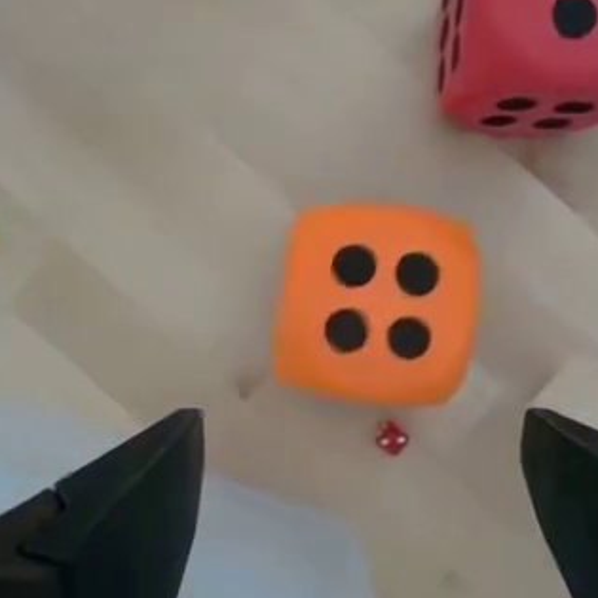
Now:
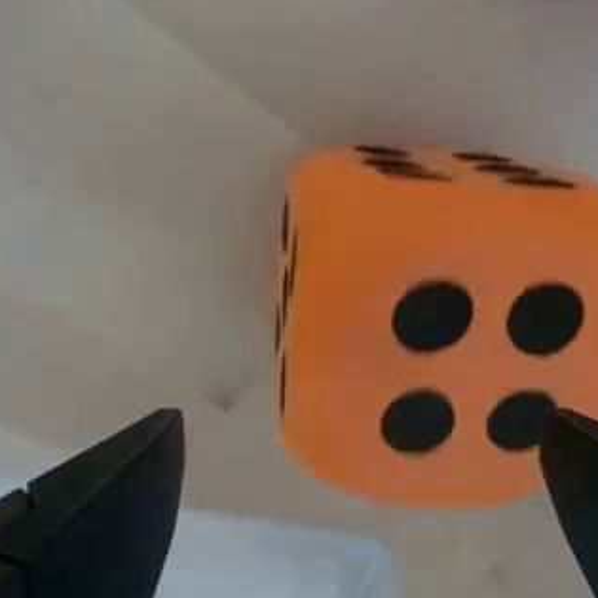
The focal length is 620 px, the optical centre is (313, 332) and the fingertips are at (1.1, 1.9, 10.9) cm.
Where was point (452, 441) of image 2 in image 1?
[367, 346]
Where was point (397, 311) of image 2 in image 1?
[335, 260]
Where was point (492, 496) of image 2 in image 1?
[395, 389]
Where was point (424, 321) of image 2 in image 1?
[349, 267]
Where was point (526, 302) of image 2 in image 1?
[405, 262]
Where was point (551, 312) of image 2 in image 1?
[420, 269]
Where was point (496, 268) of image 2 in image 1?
[389, 241]
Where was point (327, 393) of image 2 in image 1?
[296, 308]
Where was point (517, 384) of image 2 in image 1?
[403, 312]
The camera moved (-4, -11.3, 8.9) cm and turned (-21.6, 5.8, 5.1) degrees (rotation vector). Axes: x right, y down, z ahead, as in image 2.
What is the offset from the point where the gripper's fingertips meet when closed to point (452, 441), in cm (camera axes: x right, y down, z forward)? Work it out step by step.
Same point in image 1: (367, 346)
Lens distortion: small
Corrected for the turn = (367, 346) rotated by (21.6, -5.8, -5.1) degrees = (295, 101)
Parallax in y = 101 − 441 = -340 px
Pixels from centre = 101 − 332 = -231 px
Depth = (focal length × move down − pixels from centre × move ahead) / parallax = (620 × (-11.3) − (-231) × 8.9) / (-340) = (-7006 − (-2055.9)) / (-340) = -4950.1 / (-340) = 14.6 cm
Right of the camera = (x − centre x) × depth / focal length = (452 − 313) × 14.6 / 620 = 3.3 cm
Down from the camera = (y − centre y) × depth / focal length = (441 − 332) × 14.6 / 620 = 2.6 cm
Offset = (right, down, depth) − fingertips = (3.3, 2.6, 14.6) − (1.1, 1.9, 10.9) = (2.2, 0.7, 3.7) cm
Between the fingers? no
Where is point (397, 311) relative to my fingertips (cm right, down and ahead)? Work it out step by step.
Same point in image 1: (335, 260)
Lens distortion: small
Corrected for the turn = (335, 260) rotated by (21.6, -5.8, -5.1) degrees = (251, 0)
Parallax in y = 0 − 311 = -311 px
Pixels from centre = 0 − 332 = -332 px
Depth = (focal length × move down − pixels from centre × move ahead) / parallax = (620 × (-11.3) − (-332) × 8.9) / (-311) = (-7006 − (-2954.8)) / (-311) = -4051.2 / (-311) = 13.0 cm
Right of the camera = (x − centre x) × depth / focal length = (397 − 313) × 13.0 / 620 = 1.8 cm
Down from the camera = (y − centre y) × depth / focal length = (311 − 332) × 13.0 / 620 = -0.4 cm
Offset = (right, down, depth) − fingertips = (1.8, -0.4, 13.0) − (1.1, 1.9, 10.9) = (0.7, -2.3, 2.1) cm
Between the fingers? no
